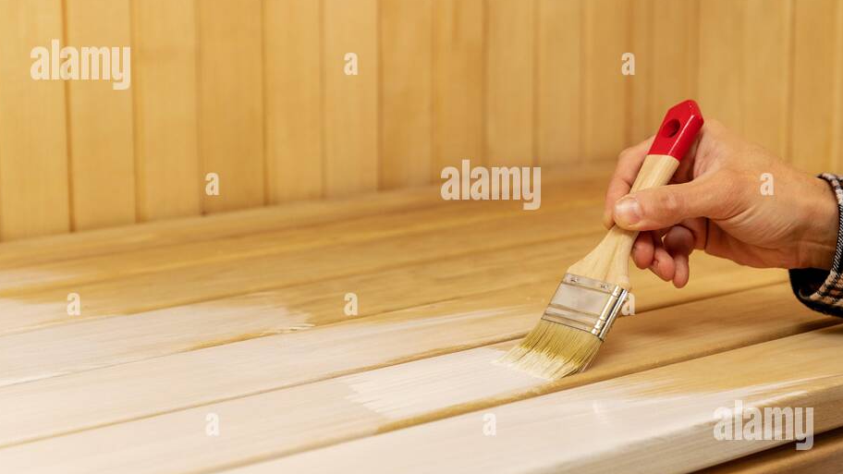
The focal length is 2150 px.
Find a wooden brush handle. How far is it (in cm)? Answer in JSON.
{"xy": [646, 178], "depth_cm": 132.9}
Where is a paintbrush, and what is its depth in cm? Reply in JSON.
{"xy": [602, 270], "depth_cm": 130.9}
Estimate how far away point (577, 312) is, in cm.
130.4
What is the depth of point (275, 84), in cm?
165.2
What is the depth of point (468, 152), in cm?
177.0
